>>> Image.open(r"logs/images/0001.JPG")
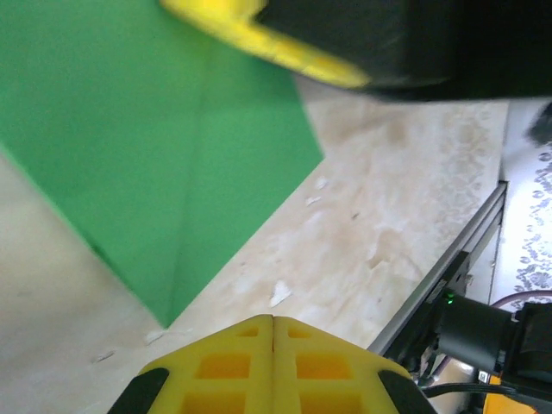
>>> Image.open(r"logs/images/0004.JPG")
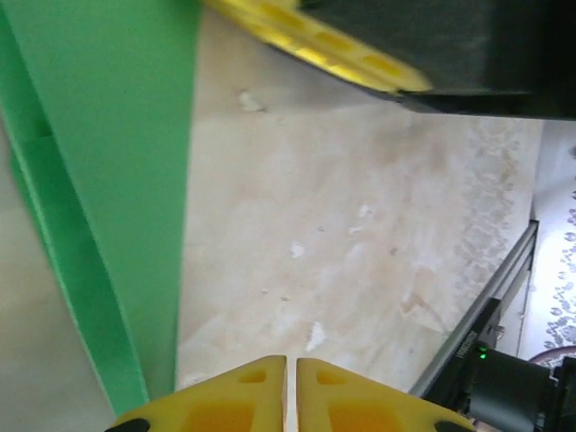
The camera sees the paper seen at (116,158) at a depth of 9.0cm.
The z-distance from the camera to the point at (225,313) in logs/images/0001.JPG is 13.8cm.
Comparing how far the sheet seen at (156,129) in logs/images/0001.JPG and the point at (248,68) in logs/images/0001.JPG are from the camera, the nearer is the sheet seen at (156,129) in logs/images/0001.JPG.
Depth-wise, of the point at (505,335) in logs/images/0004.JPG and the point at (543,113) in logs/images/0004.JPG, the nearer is the point at (543,113) in logs/images/0004.JPG.
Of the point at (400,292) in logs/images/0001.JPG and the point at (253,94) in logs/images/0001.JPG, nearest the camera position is the point at (253,94) in logs/images/0001.JPG.
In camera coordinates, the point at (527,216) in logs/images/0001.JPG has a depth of 53.6cm.
